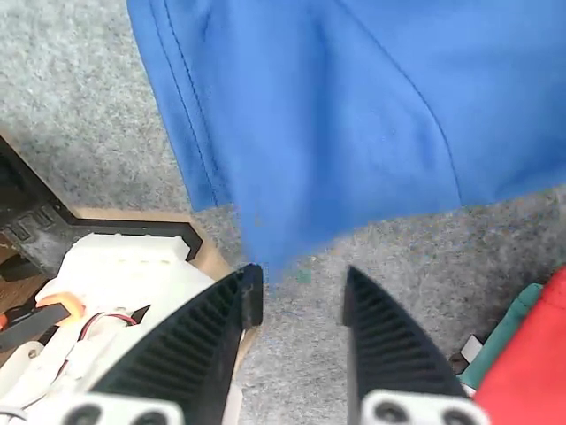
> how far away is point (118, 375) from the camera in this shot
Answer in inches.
It's roughly 3.2in from the lens.
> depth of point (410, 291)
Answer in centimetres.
Somewhere near 21.6cm.
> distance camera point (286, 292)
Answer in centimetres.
Somewhere near 22.0cm.
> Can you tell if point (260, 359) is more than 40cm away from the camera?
no
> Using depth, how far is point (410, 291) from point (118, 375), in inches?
Just about 6.7in.
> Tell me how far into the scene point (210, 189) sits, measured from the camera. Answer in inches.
Around 7.5in.
